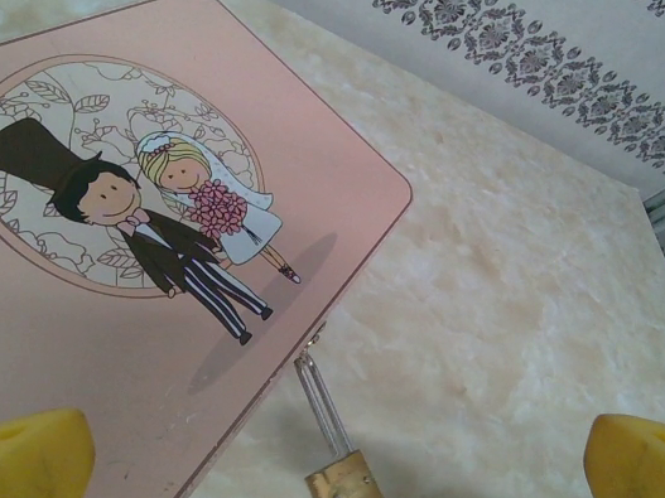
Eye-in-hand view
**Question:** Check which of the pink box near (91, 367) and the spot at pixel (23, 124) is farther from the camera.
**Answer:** The spot at pixel (23, 124).

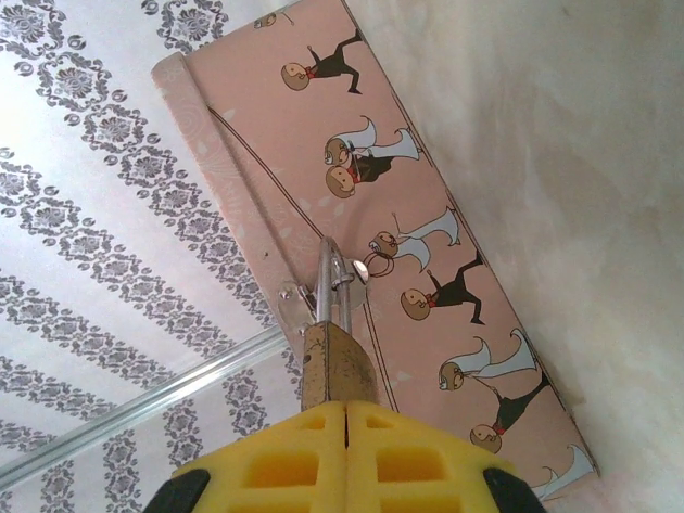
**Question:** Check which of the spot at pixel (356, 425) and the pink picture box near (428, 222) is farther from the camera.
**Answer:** The pink picture box near (428, 222).

